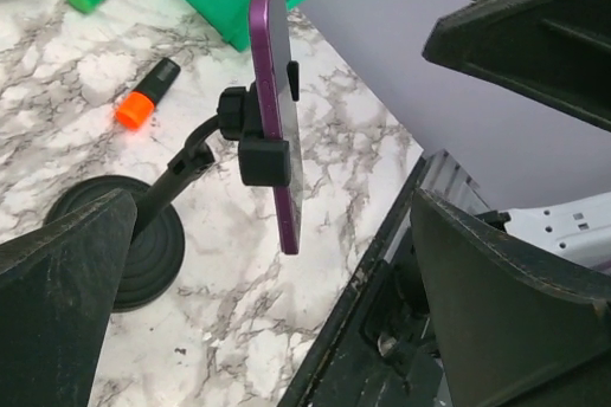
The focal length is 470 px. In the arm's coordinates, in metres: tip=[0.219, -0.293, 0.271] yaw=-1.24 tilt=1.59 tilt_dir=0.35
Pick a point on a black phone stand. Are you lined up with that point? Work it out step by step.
Black phone stand: pixel (155, 251)
Spot straight below the gripper: (62, 378)
Error right in the image: about 0.040 m
Error up in the image: about 0.101 m
Image right, in the arm's axes = (cos(yaw), sin(yaw)) = (cos(-1.24), sin(-1.24)) = (0.325, -0.946)
Image up, in the arm's axes = (-sin(yaw), cos(yaw)) = (0.946, 0.325)
Move = error right * image right + error up * image up = 0.040 * (0.325, -0.946) + 0.101 * (0.946, 0.325) = (0.109, -0.005) m
Target = tip + move = (0.219, -0.293) + (0.109, -0.005) = (0.328, -0.298) m
Distance to move = sqrt(0.109^2 + (-0.005)^2) = 0.109 m
Lined up (within 0.02 m)? 0.109 >= 0.02, so no
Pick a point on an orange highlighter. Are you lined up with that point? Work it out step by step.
Orange highlighter: pixel (148, 94)
Spot straight below the gripper: (62, 378)
Error right in the image: about -0.004 m
Error up in the image: about 0.253 m
Image right, in the arm's axes = (cos(yaw), sin(yaw)) = (cos(-1.24), sin(-1.24)) = (0.325, -0.946)
Image up, in the arm's axes = (-sin(yaw), cos(yaw)) = (0.946, 0.325)
Move = error right * image right + error up * image up = -0.004 * (0.325, -0.946) + 0.253 * (0.946, 0.325) = (0.238, 0.086) m
Target = tip + move = (0.219, -0.293) + (0.238, 0.086) = (0.457, -0.207) m
Distance to move = sqrt(0.238^2 + 0.086^2) = 0.253 m
Lined up (within 0.02 m)? 0.253 >= 0.02, so no
